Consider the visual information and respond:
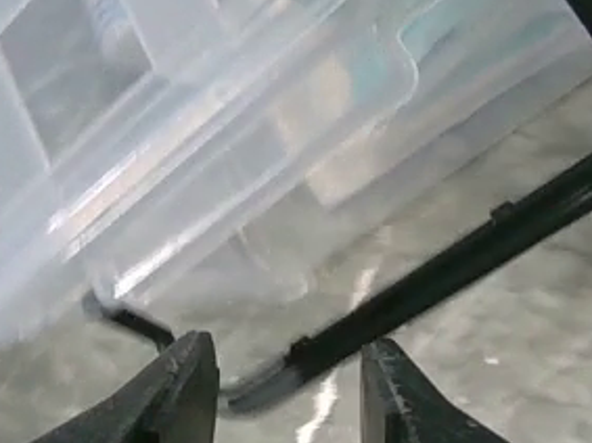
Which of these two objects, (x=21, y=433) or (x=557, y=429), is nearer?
(x=557, y=429)

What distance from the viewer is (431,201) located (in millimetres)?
232

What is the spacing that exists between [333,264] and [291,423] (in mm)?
52

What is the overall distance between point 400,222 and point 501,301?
3.7 centimetres

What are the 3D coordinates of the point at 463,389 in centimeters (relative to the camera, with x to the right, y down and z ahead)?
(4.6, 4.7, 22.5)

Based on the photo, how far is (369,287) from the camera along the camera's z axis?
241 millimetres

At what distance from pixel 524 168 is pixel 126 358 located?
0.15m

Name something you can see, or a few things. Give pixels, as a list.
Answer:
- box (53, 72)
- black wire latch (576, 176)

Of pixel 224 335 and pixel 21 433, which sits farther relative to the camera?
pixel 21 433

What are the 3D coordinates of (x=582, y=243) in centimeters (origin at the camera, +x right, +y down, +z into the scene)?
(7.4, 0.6, 21.0)

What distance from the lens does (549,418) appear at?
21.2 centimetres

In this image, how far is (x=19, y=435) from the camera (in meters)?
0.32

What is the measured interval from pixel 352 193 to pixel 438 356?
0.173 feet

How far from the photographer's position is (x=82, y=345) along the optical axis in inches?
11.89

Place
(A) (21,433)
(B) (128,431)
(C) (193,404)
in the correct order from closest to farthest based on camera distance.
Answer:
(B) (128,431) → (C) (193,404) → (A) (21,433)

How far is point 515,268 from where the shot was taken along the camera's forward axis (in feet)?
0.72

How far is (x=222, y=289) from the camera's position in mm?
268

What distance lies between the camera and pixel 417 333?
0.763 feet
